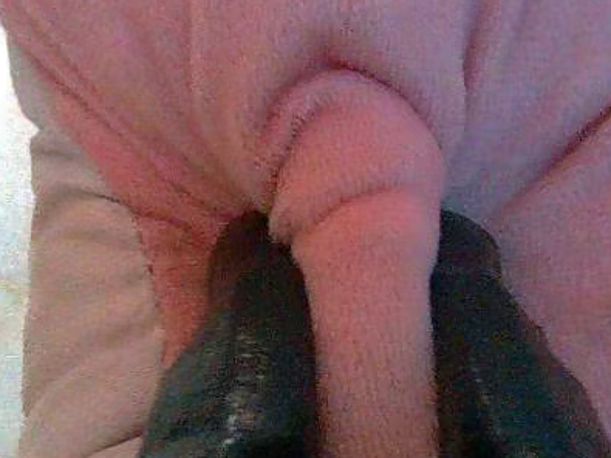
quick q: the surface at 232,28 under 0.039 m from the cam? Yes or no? no
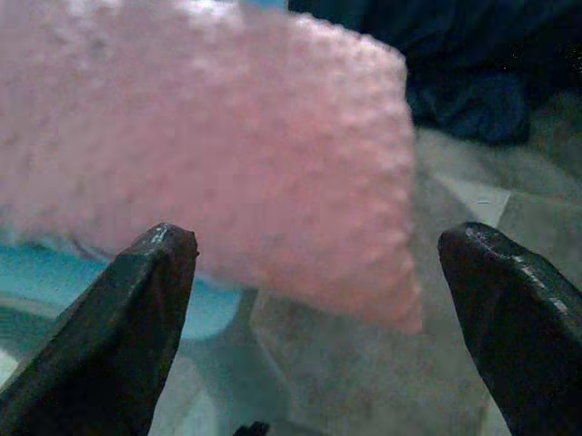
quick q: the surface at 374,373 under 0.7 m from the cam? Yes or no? yes
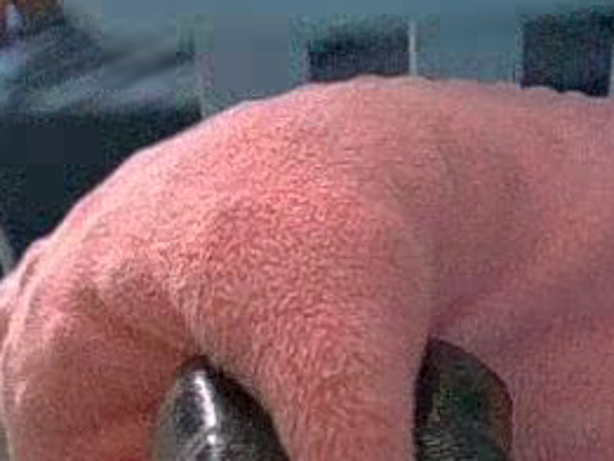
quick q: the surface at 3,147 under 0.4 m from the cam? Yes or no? no
